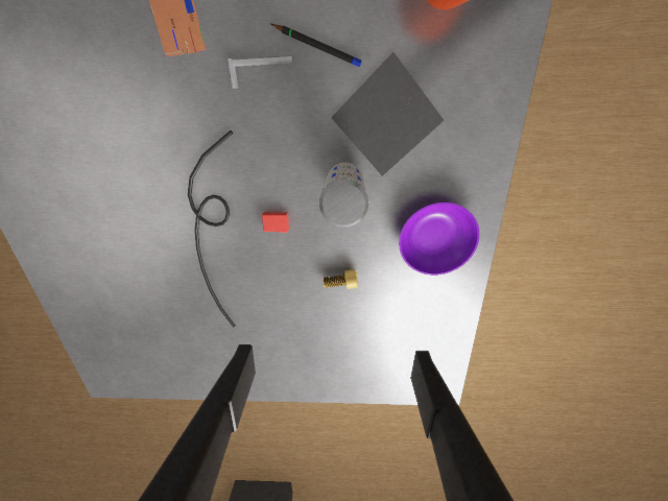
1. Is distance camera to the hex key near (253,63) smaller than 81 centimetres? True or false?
True
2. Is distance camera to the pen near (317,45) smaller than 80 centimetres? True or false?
True
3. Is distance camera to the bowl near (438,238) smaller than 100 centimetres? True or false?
True
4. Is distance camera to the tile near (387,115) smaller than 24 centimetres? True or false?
False
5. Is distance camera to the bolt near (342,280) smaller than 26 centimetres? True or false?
False
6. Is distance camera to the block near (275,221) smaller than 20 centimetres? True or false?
False
